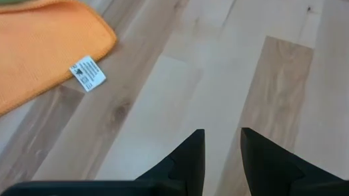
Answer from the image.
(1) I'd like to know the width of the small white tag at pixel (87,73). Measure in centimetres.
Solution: ~2.0 centimetres
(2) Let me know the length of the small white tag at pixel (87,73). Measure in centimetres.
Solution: ~2.9 centimetres
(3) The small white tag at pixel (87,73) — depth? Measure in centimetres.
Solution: ~18.9 centimetres
